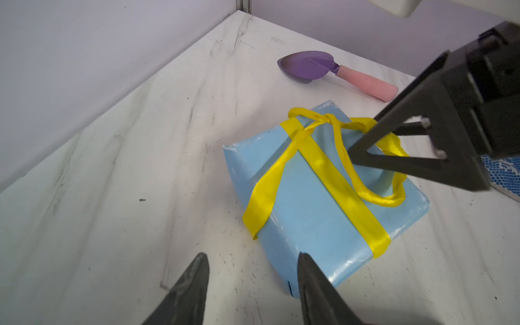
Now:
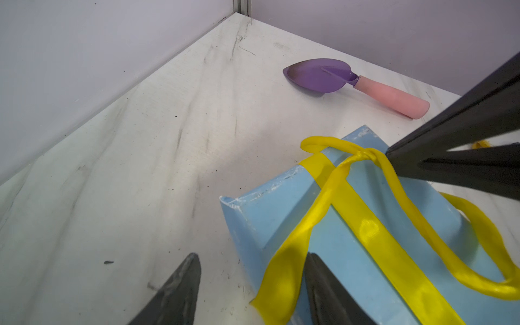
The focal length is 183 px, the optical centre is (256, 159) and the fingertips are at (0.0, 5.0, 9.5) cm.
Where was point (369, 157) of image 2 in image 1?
[326, 120]
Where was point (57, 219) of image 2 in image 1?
[103, 171]
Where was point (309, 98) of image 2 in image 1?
[299, 84]
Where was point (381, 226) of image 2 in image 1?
[330, 162]
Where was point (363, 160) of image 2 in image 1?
[323, 124]
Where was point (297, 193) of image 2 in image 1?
[276, 143]
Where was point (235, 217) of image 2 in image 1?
[233, 156]
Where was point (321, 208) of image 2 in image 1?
[291, 151]
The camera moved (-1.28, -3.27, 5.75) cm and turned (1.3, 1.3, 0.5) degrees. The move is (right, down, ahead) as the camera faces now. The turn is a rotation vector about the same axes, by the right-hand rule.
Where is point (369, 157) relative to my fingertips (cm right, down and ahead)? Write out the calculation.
Same point in image 1: (326, 120)
Lens distortion: small
Without the rotation = (326, 120) rotated by (-1.3, -1.3, -0.5) degrees = (321, 124)
Disparity in x = 321 - 369 = -48 px
Pixels from centre = 321 - 256 = 65 px
Depth = (focal length * move right - pixels from centre * move ahead) / disparity = (183 * (-1.28) - 65 * 5.75) / (-48) = (-234.24 - 373.75) / (-48) = -607.99 / (-48) = 12.7 cm
Right of the camera = (x - centre x) * depth / focal length = (369 - 256) * 12.7 / 183 = 7.8 cm
Down from the camera = (y - centre y) * depth / focal length = (157 - 159) * 12.7 / 183 = -0.1 cm
Offset = (right, down, depth) - fingertips = (7.8, -0.1, 12.7) - (0.0, 5.0, 9.5) = (7.8, -5.1, 3.2) cm
Between the fingers? no
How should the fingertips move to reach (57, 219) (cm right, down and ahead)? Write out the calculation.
Same point in image 1: (103, 171)
Lens distortion: small
Without the rotation = (103, 171) rotated by (-1.3, -1.3, -0.5) degrees = (96, 177)
Disparity in y = 177 - 219 = -42 px
Pixels from centre = 177 - 159 = 18 px
Depth = (focal length * move down - pixels from centre * move ahead) / disparity = (183 * (-3.27) - 18 * 5.75) / (-42) = (-598.41 - 103.5) / (-42) = -701.91 / (-42) = 16.7 cm
Right of the camera: about -18.2 cm
Down from the camera: about 5.1 cm
Offset = (right, down, depth) - fingertips = (-18.2, 5.1, 16.7) - (0.0, 5.0, 9.5) = (-18.2, 0.1, 7.2) cm
Between the fingers? no
